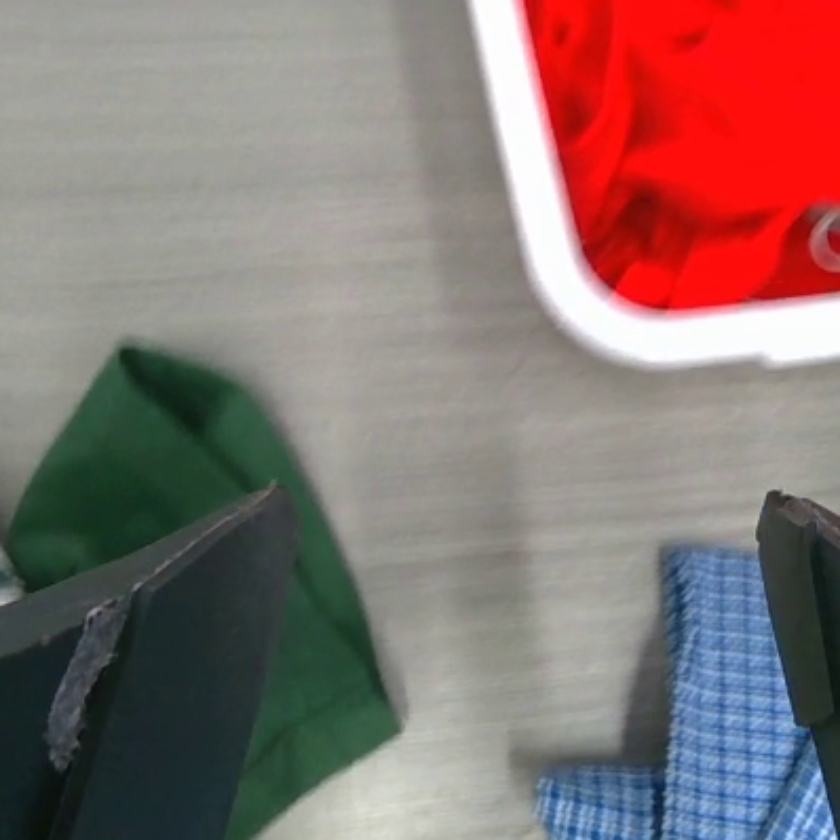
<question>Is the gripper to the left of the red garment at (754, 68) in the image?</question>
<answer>yes</answer>
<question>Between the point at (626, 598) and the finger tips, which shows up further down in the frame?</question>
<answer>the point at (626, 598)</answer>
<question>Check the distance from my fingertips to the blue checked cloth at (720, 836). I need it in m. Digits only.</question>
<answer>0.176</answer>
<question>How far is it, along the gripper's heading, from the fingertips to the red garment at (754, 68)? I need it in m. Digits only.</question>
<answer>0.145</answer>
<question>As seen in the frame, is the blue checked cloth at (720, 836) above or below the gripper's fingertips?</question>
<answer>below</answer>
